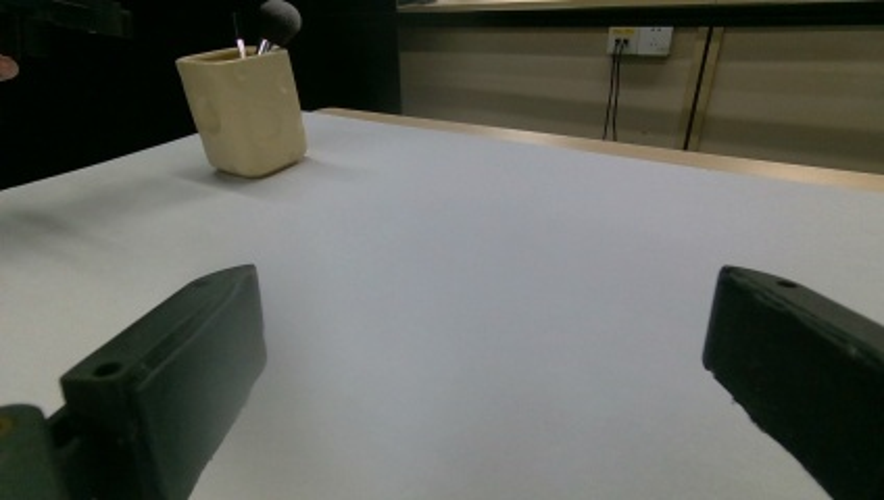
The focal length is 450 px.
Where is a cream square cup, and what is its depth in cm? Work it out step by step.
Position in the image: (240, 90)
Edge pixels: (196, 123), (296, 99)
Apparent span = √((296 - 196)² + (123 - 99)²) = 103 px
True span ≈ 9.6 cm
Distance = focal length × true span / apparent span = 450 × 9.6 / 103 = 41.9 cm
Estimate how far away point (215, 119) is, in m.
0.411
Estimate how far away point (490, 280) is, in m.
0.270
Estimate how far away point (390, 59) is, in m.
1.395
